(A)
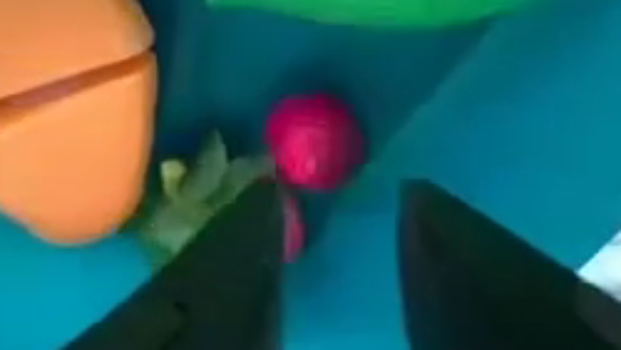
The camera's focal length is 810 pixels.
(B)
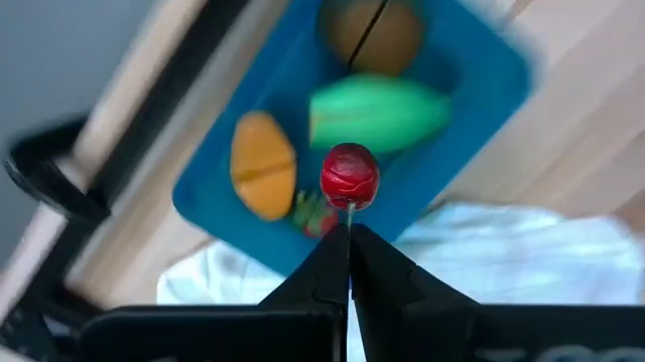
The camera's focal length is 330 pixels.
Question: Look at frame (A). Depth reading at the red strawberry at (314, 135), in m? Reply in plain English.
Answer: As far as I can tell, the red strawberry at (314, 135) is 0.184 m from the camera.

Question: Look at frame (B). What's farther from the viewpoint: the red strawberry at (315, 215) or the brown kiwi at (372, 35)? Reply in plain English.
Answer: Of the red strawberry at (315, 215) and the brown kiwi at (372, 35), the camera is farther from the red strawberry.

